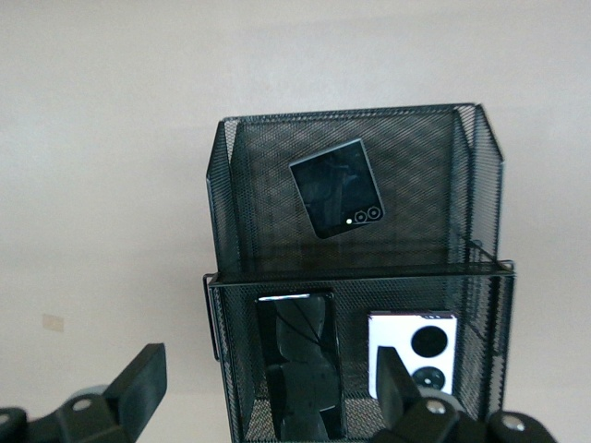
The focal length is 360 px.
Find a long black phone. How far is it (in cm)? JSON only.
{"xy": [297, 365], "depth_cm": 32.8}
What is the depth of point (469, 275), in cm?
28.3
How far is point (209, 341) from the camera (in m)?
0.48
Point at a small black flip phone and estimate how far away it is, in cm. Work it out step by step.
Location: (336, 187)
Endpoints: (324, 151), (352, 229)
Span in the image = sqrt((352 - 324)**2 + (229 - 151)**2) = 83 px
Real span ~ 8.2 cm
Distance = focal length * real span / span in the image = 360 * 8.2 / 83 = 35.6 cm
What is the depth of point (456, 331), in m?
0.30
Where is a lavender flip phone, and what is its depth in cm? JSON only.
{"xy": [413, 349], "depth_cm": 31.0}
